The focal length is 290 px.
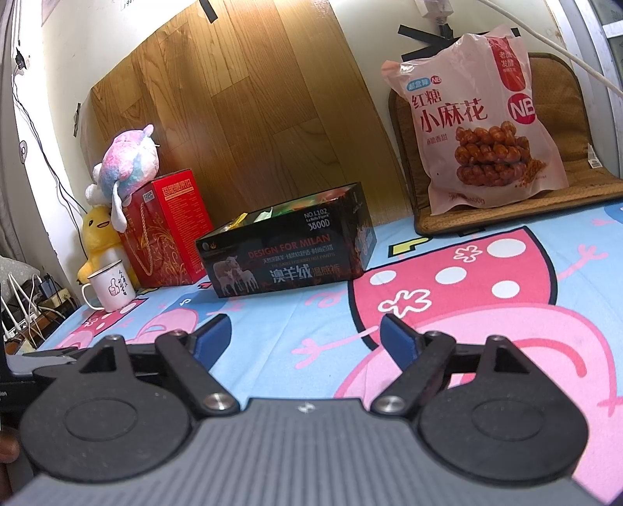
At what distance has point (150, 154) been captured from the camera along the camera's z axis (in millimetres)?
490

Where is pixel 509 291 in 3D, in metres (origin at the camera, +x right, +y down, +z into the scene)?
(0.149, 0.031, 0.171)

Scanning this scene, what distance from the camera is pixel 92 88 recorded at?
0.518 meters

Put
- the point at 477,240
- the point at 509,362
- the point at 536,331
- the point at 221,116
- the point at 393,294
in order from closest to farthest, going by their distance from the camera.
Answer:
the point at 509,362, the point at 536,331, the point at 393,294, the point at 477,240, the point at 221,116

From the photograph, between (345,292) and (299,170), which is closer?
(345,292)

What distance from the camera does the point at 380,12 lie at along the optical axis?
0.338m

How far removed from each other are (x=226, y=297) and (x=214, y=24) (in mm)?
486

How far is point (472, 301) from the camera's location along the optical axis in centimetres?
18.2

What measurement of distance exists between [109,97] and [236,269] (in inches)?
23.03

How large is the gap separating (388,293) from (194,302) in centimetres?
26.5

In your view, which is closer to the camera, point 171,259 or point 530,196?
point 530,196

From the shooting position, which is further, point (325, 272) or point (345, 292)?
point (325, 272)

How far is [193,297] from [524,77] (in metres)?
0.555

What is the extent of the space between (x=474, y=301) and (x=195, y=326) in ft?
0.923

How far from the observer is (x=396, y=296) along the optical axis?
0.751ft

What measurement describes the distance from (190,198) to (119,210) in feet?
0.446

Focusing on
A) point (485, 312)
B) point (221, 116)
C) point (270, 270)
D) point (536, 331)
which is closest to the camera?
point (536, 331)

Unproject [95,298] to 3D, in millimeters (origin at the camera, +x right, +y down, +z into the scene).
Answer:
(-449, 107, 505)

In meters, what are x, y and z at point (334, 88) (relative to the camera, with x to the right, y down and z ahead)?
(0.046, -0.243, 0.392)

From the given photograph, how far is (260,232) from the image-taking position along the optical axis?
30.6 centimetres

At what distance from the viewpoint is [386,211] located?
45.8 cm

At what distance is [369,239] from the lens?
0.343m

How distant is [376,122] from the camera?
1.327 ft
